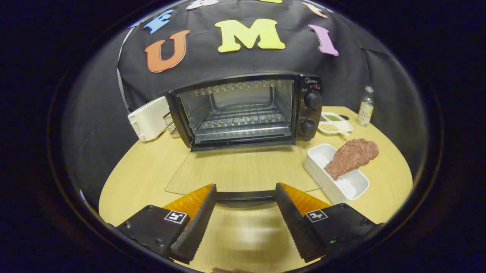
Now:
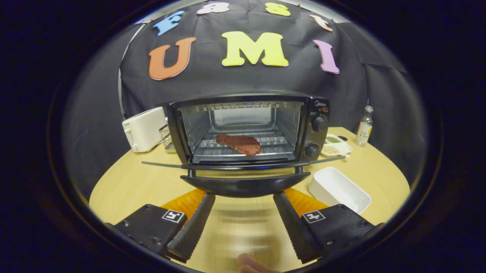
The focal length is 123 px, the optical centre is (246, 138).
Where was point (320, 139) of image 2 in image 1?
[315, 115]
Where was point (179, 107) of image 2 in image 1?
[178, 93]
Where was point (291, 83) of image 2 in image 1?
[289, 64]
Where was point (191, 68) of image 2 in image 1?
[189, 57]
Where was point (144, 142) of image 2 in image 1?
[151, 131]
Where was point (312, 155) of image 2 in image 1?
[307, 131]
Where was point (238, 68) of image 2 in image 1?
[235, 54]
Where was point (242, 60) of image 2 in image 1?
[238, 45]
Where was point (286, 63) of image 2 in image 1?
[283, 46]
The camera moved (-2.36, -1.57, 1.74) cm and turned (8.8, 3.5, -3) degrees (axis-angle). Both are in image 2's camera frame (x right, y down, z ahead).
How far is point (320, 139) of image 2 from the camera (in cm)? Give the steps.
Match in image 1: (315, 115)
Lens distortion: too large to triangulate
Depth by eye ≈ 23.9 cm
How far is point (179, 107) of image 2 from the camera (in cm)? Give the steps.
Match in image 1: (178, 93)
Lens distortion: too large to triangulate
Depth by eye ≈ 20.8 cm
